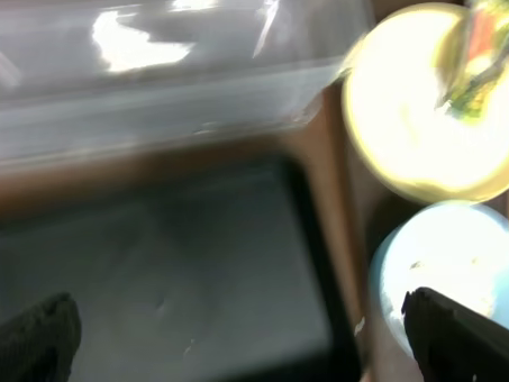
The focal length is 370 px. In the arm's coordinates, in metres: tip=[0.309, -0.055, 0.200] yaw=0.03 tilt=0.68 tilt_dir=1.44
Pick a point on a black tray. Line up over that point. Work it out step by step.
Black tray: pixel (189, 263)
Going straight down, the gripper lands at: (203, 275)
Gap right in the image ~ -0.012 m
Gap up in the image ~ 0.009 m
Image right, in the arm's axes = (cos(yaw), sin(yaw)) = (cos(0.03), sin(0.03)) = (1.000, 0.030)
Image up, in the arm's axes = (-sin(yaw), cos(yaw)) = (-0.030, 1.000)
Move = gap right * image right + gap up * image up = -0.012 * (1.000, 0.030) + 0.009 * (-0.030, 1.000) = (-0.012, 0.009) m
Goal = tip + move = (0.309, -0.055) + (-0.012, 0.009) = (0.297, -0.046) m
Length of the move = sqrt((-0.012)**2 + 0.009**2) = 0.015 m
Lined up before the move (within 0.02 m)? 0.015 < 0.02, so yes
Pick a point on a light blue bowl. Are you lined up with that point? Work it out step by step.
Light blue bowl: pixel (454, 225)
Going straight down, the gripper lands at: (203, 275)
Gap right in the image ~ 0.201 m
Gap up in the image ~ 0.042 m
Image right, in the arm's axes = (cos(yaw), sin(yaw)) = (cos(0.03), sin(0.03)) = (1.000, 0.030)
Image up, in the arm's axes = (-sin(yaw), cos(yaw)) = (-0.030, 1.000)
Move = gap right * image right + gap up * image up = 0.201 * (1.000, 0.030) + 0.042 * (-0.030, 1.000) = (0.200, 0.048) m
Goal = tip + move = (0.309, -0.055) + (0.200, 0.048) = (0.509, -0.007) m
Length of the move = sqrt(0.200**2 + 0.048**2) = 0.206 m
Lined up (within 0.02 m)? 0.206 >= 0.02, so no
